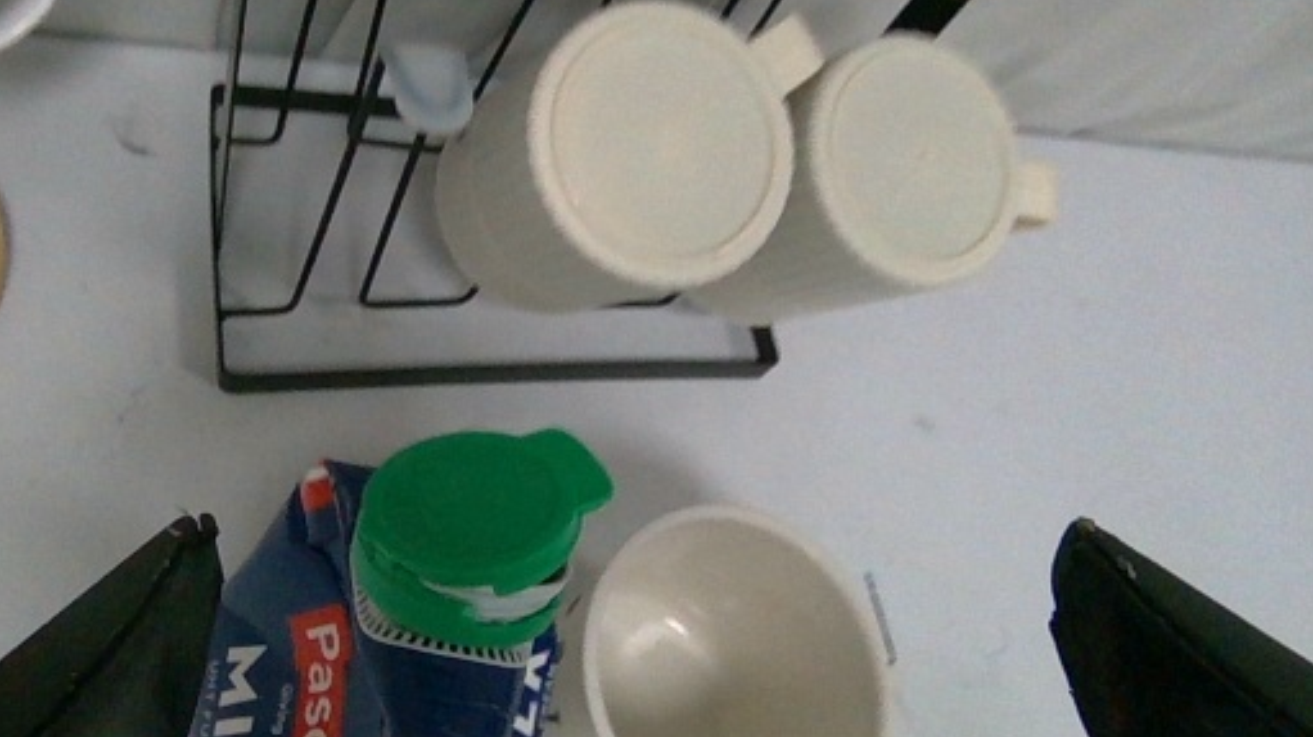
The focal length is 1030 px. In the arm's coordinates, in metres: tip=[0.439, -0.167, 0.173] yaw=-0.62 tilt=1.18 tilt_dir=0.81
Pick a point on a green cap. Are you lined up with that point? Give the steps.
Green cap: pixel (468, 525)
Going straight down, the gripper lands at: (475, 658)
Gap right in the image ≈ -0.003 m
Gap up in the image ≈ 0.016 m
Image right, in the arm's axes = (cos(yaw), sin(yaw)) = (cos(-0.62), sin(-0.62)) = (0.814, -0.581)
Image up, in the arm's axes = (-sin(yaw), cos(yaw)) = (0.581, 0.814)
Move = gap right · image right + gap up · image up = -0.003 · (0.814, -0.581) + 0.016 · (0.581, 0.814) = (0.007, 0.015) m
Goal = tip + move = (0.439, -0.167) + (0.007, 0.015) = (0.446, -0.152) m
Distance to move = √(0.007² + 0.015²) = 0.017 m
Lined up (within 0.02 m)? 0.017 < 0.02, so yes
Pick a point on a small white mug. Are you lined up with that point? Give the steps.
Small white mug: pixel (910, 193)
Going straight down, the gripper lands at: (475, 658)
Gap right in the image ≈ 0.132 m
Gap up in the image ≈ 0.152 m
Image right, in the arm's axes = (cos(yaw), sin(yaw)) = (cos(-0.62), sin(-0.62)) = (0.814, -0.581)
Image up, in the arm's axes = (-sin(yaw), cos(yaw)) = (0.581, 0.814)
Move = gap right · image right + gap up · image up = 0.132 · (0.814, -0.581) + 0.152 · (0.581, 0.814) = (0.196, 0.047) m
Goal = tip + move = (0.439, -0.167) + (0.196, 0.047) = (0.635, -0.120) m
Distance to move = √(0.196² + 0.047²) = 0.202 m
Lined up (within 0.02 m)? 0.202 ≥ 0.02, so no
